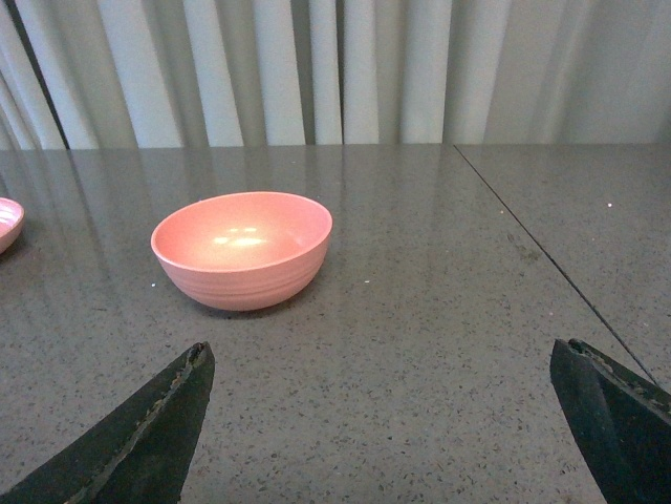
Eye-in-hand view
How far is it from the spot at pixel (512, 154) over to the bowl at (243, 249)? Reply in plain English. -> Estimated: 461 millimeters.
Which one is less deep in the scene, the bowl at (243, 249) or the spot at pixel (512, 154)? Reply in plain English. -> The nearer one is the bowl at (243, 249).
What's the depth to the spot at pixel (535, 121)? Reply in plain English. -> Roughly 728 millimeters from the viewpoint.
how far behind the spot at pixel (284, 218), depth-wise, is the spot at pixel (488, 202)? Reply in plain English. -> My estimate is 98 millimeters.
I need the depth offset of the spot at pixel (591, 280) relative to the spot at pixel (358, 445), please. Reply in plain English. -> Around 131 millimeters deeper.
